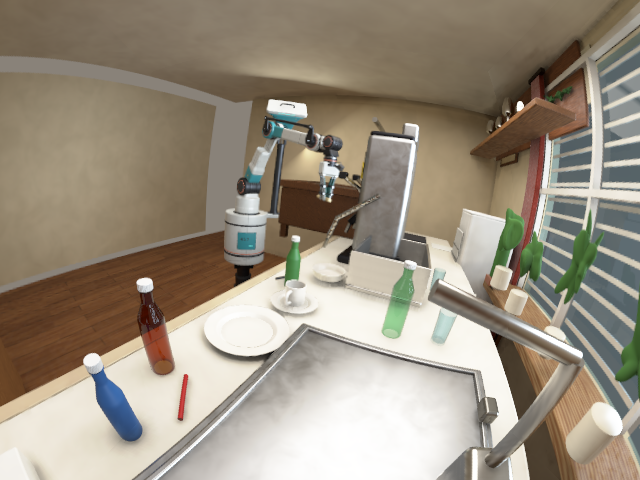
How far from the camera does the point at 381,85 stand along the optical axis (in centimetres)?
260.7

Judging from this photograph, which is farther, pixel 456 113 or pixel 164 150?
pixel 164 150

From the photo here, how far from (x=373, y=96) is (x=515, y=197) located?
7.568ft

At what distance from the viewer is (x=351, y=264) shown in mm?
1061

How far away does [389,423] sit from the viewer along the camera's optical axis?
1.249 feet

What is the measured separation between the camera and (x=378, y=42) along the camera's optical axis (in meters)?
1.61

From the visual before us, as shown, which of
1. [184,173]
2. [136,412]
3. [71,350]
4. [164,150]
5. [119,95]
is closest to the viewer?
[136,412]

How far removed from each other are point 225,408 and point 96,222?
157.53 inches

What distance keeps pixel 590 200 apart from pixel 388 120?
2.81 meters

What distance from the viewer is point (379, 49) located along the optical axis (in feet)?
5.69

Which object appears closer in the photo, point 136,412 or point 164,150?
point 136,412

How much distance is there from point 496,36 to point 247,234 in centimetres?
226.5

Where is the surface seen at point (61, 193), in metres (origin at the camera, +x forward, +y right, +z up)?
(2.039, -3.537, 0.636)

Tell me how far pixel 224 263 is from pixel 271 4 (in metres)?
3.27

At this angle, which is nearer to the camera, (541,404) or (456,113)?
(541,404)

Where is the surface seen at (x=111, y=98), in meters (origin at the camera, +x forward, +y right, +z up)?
(2.332, -3.086, 2.094)

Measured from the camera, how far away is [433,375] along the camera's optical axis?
0.52 meters

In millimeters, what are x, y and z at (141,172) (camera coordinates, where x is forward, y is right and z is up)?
(3283, -2956, 1118)

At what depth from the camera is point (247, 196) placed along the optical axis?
5.054 feet

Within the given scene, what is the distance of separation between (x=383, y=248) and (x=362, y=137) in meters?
2.41

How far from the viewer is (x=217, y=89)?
10.606 feet

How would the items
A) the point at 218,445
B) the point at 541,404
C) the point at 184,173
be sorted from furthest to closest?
1. the point at 184,173
2. the point at 218,445
3. the point at 541,404

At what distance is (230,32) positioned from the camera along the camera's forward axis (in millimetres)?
1570
